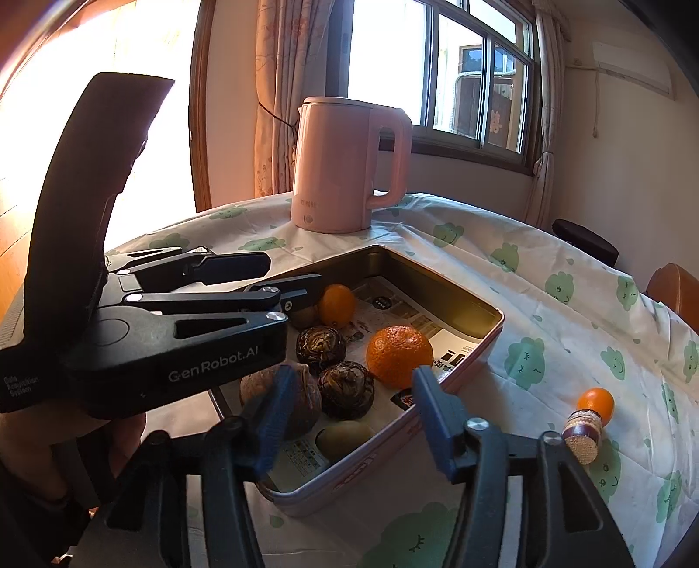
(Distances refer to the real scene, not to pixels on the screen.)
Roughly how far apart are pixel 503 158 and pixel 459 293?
73.60 inches

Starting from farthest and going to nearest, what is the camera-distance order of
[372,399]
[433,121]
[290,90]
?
[433,121], [290,90], [372,399]

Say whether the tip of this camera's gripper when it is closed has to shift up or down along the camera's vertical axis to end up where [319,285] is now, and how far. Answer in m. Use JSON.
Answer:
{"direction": "up", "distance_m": 0.046}

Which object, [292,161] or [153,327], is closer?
[153,327]

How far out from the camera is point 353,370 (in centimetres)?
16.5

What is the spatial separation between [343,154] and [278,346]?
0.344m

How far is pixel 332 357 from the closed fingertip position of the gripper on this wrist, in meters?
0.052

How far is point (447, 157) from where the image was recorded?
1.278 metres

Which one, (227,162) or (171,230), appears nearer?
(171,230)

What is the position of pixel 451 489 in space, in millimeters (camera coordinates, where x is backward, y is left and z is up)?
(-118, -57, -107)

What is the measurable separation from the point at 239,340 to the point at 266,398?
2.7 cm

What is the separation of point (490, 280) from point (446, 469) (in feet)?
0.971

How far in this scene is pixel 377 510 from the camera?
11.0 centimetres

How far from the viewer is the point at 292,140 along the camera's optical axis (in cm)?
82.6

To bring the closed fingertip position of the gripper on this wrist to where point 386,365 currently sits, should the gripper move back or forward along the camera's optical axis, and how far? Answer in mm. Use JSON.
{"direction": "forward", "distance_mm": 35}

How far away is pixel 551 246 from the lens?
30.9 cm

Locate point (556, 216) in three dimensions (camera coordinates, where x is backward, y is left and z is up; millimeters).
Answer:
(-1776, -1802, 754)

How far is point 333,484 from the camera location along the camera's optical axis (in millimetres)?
97

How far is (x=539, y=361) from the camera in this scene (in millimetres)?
199

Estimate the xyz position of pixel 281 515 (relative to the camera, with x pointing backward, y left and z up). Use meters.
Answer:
(-0.104, 0.038, -0.113)

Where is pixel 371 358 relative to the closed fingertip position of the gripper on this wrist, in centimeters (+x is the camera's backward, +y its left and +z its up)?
(-4.3, -1.2, -0.1)

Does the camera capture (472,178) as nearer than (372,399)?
No

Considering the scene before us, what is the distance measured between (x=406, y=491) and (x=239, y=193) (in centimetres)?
108.1

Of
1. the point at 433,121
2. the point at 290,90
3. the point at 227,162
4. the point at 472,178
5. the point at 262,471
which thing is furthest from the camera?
the point at 472,178

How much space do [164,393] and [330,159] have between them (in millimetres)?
375

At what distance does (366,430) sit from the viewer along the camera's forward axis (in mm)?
148

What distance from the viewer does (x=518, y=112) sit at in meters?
1.422
